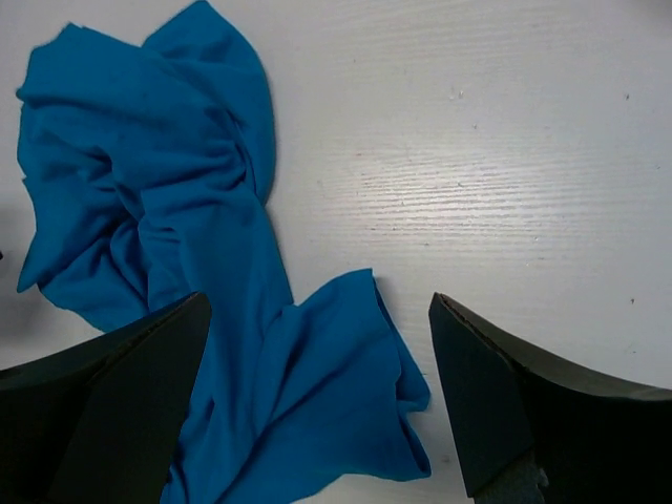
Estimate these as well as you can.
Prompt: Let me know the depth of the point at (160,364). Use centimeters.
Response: 10.8

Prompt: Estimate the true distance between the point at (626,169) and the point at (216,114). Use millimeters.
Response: 254

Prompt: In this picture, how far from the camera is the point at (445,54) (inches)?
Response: 10.5

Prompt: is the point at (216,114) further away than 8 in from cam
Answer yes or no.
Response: Yes.

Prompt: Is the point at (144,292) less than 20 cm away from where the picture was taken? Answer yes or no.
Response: No.

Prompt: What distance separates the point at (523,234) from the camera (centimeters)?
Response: 24.2

